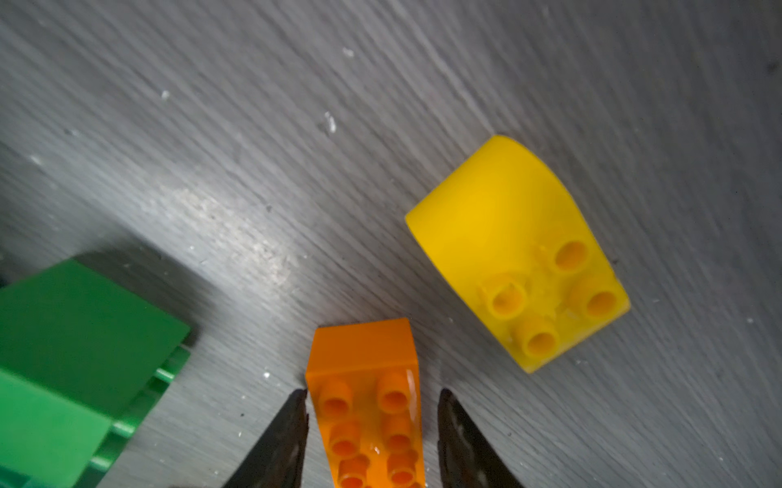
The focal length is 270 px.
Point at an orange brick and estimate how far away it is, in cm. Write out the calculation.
Location: (362, 368)
Edge pixels: (315, 413), (419, 402)
Size in pixels = √((419 − 315)² + (413 − 402)²) = 105 px
True size ≈ 3.0 cm
Distance = focal length × true size ÷ size in pixels = 270 × 3.0 ÷ 105 = 7.7 cm
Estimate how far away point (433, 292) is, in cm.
8.7
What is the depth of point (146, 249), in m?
0.080
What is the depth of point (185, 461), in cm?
11.3
